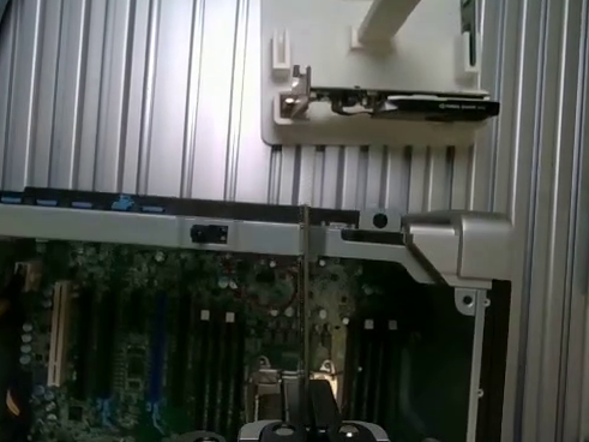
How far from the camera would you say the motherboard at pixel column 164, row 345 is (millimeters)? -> 398 millimeters
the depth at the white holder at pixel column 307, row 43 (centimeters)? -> 42.0 centimeters
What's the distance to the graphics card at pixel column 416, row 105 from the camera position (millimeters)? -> 355 millimeters
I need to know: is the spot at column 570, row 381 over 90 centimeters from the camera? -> nope
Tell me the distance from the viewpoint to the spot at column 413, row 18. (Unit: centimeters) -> 42.8 centimeters
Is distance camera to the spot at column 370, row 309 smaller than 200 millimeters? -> nope
